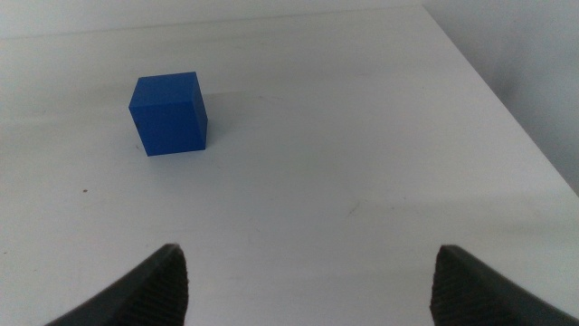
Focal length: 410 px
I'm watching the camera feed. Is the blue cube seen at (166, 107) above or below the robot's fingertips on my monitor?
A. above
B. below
A. above

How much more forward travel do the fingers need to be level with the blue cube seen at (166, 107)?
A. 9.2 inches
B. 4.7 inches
A. 9.2 inches

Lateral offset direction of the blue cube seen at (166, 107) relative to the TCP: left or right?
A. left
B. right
A. left

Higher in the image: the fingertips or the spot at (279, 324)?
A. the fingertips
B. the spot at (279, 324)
A. the fingertips

